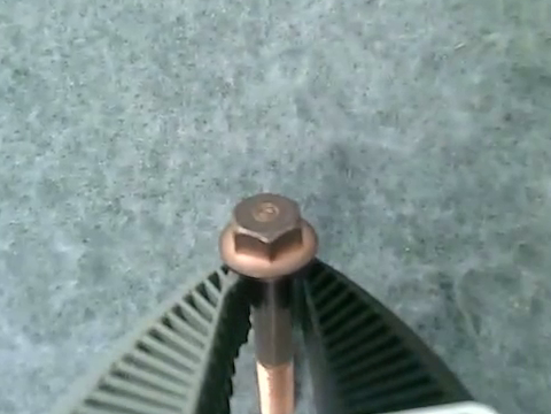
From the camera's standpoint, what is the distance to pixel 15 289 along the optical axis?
5.93 inches

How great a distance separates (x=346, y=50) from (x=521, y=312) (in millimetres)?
84

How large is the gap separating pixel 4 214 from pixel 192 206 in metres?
0.054

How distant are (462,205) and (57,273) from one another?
11.3 centimetres

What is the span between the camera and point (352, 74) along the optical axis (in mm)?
141

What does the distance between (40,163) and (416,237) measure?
0.107m

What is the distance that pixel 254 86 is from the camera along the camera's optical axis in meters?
0.144

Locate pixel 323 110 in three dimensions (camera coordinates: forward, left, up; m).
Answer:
(0.140, -0.013, 0.026)

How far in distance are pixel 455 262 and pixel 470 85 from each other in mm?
48

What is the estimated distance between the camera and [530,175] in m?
0.133

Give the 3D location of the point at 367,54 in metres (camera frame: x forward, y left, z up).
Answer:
(0.140, -0.025, 0.042)

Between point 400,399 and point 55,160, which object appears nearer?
point 400,399

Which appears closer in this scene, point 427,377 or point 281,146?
point 427,377

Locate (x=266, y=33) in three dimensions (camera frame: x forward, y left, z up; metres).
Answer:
(0.144, 0.002, 0.048)

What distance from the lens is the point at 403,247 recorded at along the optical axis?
0.136m

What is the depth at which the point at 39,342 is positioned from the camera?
14.9 cm

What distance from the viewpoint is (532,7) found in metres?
0.135

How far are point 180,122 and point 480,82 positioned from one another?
8.3 centimetres

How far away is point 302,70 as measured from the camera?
14.3cm

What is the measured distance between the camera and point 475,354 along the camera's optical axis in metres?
0.133
